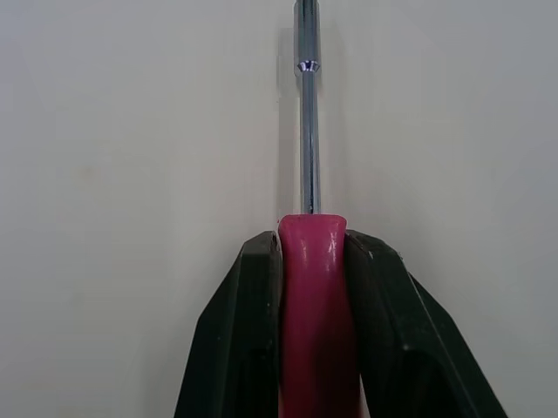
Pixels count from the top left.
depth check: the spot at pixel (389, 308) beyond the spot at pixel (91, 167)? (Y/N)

N

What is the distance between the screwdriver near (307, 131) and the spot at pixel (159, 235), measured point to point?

approximately 5.9 cm

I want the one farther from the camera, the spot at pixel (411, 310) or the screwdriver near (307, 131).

the screwdriver near (307, 131)

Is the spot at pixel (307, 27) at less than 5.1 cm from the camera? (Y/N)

N

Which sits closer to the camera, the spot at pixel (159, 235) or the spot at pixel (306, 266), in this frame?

the spot at pixel (306, 266)

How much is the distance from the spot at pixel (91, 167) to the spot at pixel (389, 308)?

approximately 11.1 cm

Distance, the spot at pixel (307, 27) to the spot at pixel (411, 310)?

approximately 10.1 cm

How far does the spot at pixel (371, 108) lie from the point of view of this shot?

approximately 13.2 cm

